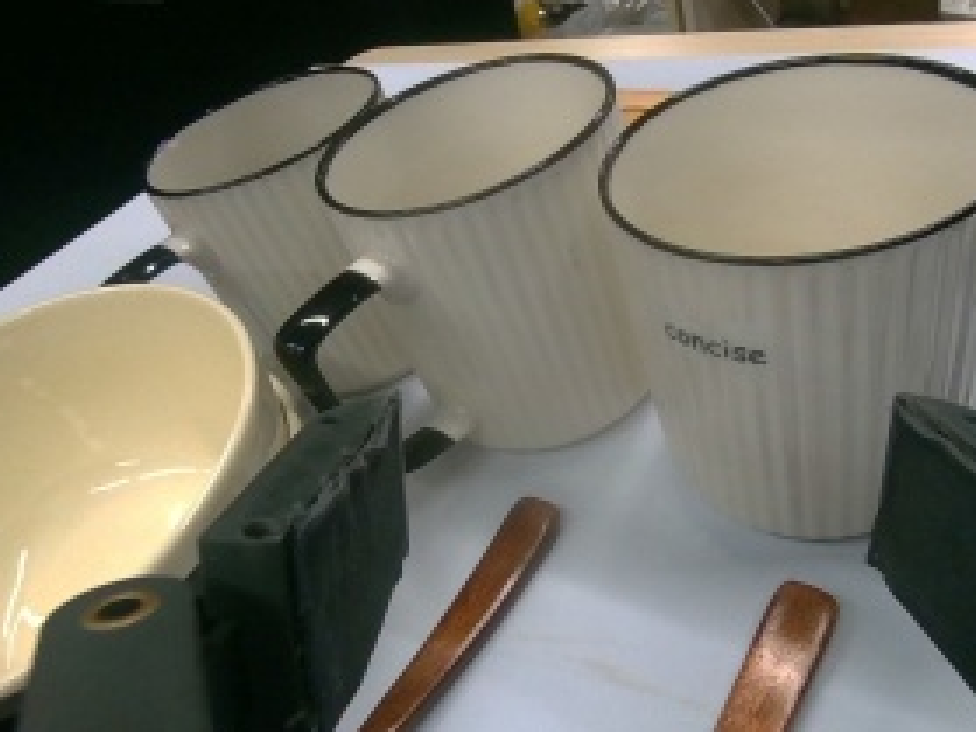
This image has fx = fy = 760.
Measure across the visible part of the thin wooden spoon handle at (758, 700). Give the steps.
Actual span ≈ 1.4 cm
Endpoints: (731, 688), (792, 715)
Span in the image = sqrt((792 - 731)^2 + (715 - 688)^2) = 67 px
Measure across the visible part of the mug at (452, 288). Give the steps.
Actual span ≈ 11.6 cm
Endpoints: (433, 77), (467, 440)
Span in the image = sqrt((467 - 433)^2 + (440 - 77)^2) = 365 px
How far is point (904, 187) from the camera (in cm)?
19.4
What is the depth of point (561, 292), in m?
0.20
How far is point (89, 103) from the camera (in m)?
0.84
